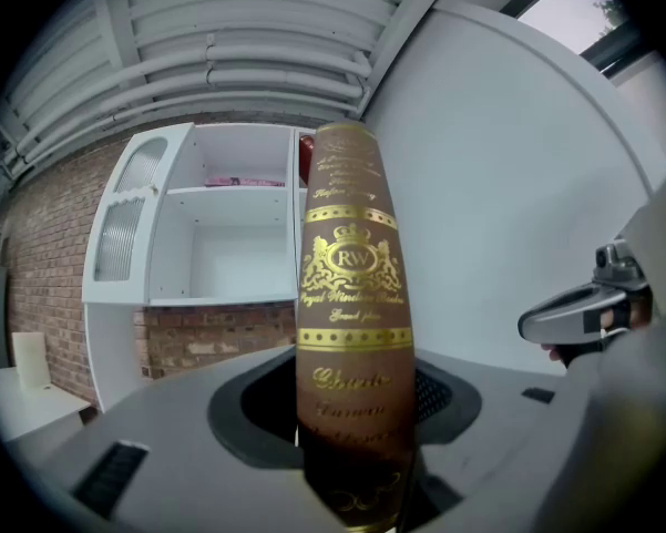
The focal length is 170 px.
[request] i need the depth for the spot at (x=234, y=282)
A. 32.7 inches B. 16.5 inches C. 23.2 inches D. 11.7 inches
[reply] C.
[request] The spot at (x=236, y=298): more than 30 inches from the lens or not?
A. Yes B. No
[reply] B.
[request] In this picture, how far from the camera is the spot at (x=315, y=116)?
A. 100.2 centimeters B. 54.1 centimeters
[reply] A.
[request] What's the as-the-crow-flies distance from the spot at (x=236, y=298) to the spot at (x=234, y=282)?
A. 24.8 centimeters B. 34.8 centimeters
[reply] A.
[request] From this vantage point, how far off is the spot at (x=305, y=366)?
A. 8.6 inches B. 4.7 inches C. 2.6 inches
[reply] C.
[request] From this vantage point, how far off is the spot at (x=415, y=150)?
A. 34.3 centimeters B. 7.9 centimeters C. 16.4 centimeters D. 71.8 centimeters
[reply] D.
